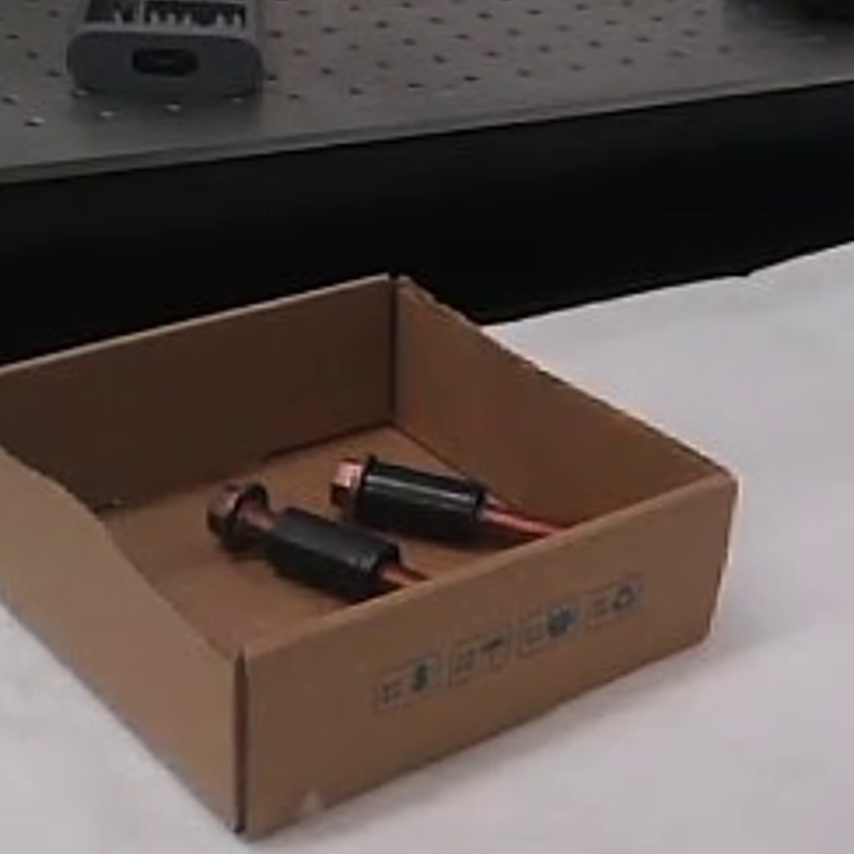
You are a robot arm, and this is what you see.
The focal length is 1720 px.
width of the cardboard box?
Around 17.5 centimetres

